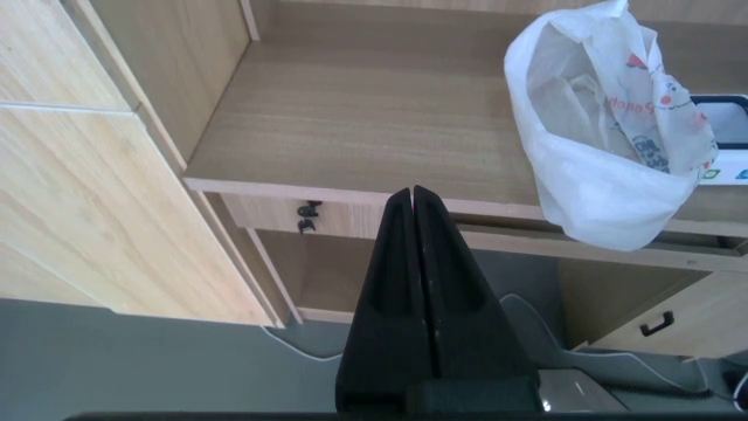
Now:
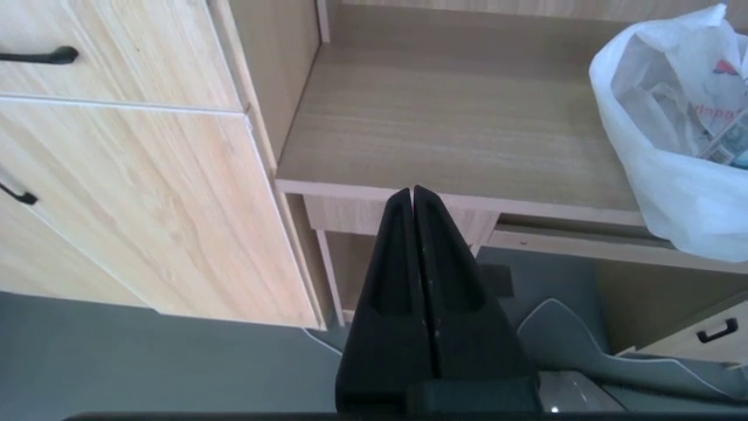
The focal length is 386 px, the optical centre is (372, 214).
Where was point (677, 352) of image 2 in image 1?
[629, 346]
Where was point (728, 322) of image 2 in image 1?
[665, 315]
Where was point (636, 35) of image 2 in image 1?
[550, 24]
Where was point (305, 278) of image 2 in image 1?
[246, 276]
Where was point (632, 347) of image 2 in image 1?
[585, 342]
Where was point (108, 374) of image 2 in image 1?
[66, 374]
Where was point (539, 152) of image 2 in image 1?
[451, 147]
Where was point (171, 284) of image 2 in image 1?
[117, 283]
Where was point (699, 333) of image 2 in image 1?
[642, 327]
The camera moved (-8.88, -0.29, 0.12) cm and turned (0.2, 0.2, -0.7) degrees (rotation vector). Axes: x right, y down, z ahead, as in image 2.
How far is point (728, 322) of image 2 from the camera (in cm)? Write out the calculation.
Match in image 1: (665, 315)
Lens distortion: small
Without the rotation = (665, 315) rotated by (-0.2, -0.2, 0.7) degrees = (662, 320)
Shift in x = 662 - 728 = -66 px
Pixels from centre = 662 - 372 = 290 px
Depth = (focal length * move right - pixels from centre * move ahead) / shift = (386 * (-8.88) - 290 * 0.12) / (-66) = (-3427.68 - 34.8) / (-66) = -3462.48 / (-66) = 52.5 cm
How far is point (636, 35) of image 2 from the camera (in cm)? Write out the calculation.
Match in image 1: (550, 24)
Lens distortion: small
Without the rotation = (550, 24) rotated by (-0.2, -0.2, 0.7) degrees = (550, 28)
Shift in x = 550 - 636 = -86 px
Pixels from centre = 550 - 372 = 178 px
Depth = (focal length * move right - pixels from centre * move ahead) / shift = (386 * (-8.88) - 178 * 0.12) / (-86) = (-3427.68 - 21.36) / (-86) = -3449.04 / (-86) = 40.1 cm
